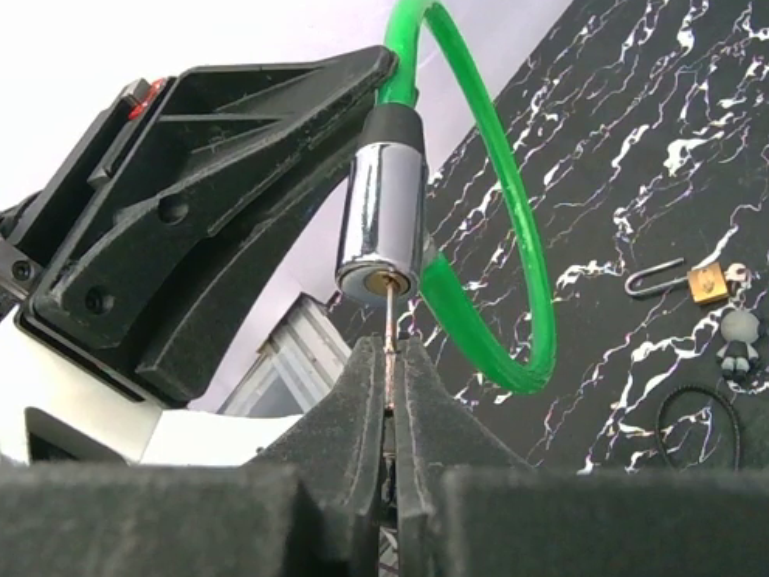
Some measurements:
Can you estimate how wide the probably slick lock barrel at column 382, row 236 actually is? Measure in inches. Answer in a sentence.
The width across the probably slick lock barrel at column 382, row 236 works out to 0.8 inches.
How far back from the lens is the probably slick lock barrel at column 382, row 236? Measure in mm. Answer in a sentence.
The distance from the camera to the probably slick lock barrel at column 382, row 236 is 162 millimeters.
